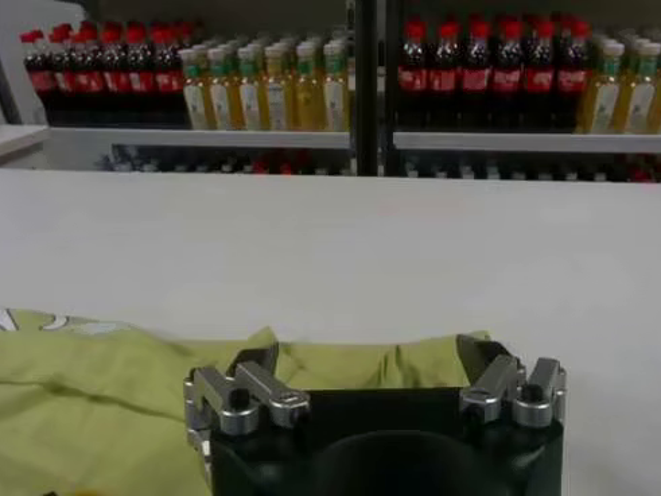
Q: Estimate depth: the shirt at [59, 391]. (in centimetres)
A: Roughly 30.2 cm from the viewpoint.
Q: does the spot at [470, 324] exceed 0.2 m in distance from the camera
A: Yes
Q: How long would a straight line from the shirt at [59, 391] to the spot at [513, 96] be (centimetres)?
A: Estimated: 103.6 cm.
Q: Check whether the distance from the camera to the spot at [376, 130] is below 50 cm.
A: No
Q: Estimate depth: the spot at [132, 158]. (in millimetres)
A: Maybe 1439 mm.
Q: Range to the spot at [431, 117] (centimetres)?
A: Approximately 108.2 cm.
